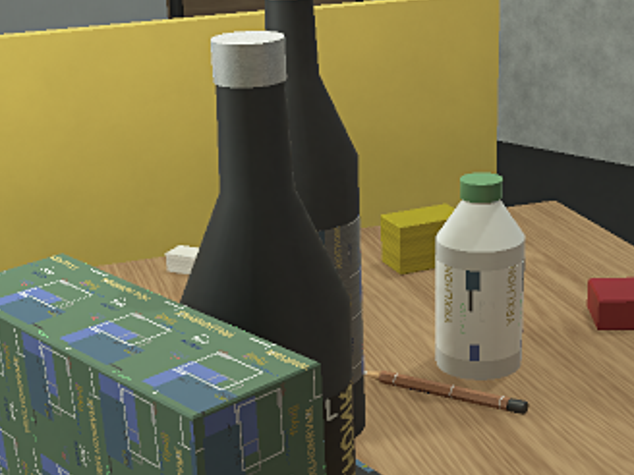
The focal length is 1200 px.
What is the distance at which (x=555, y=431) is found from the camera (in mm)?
786

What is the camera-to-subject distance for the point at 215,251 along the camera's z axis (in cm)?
50.4

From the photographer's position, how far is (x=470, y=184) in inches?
32.83

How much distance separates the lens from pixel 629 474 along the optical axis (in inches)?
28.78

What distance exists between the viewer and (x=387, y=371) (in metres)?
0.862

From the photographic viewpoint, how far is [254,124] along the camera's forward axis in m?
0.489

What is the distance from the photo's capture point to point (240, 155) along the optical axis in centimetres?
49.3

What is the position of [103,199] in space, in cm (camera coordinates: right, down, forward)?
(-22.5, -3.9, 127.4)

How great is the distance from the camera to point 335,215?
0.729m

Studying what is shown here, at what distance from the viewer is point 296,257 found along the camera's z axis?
19.74 inches
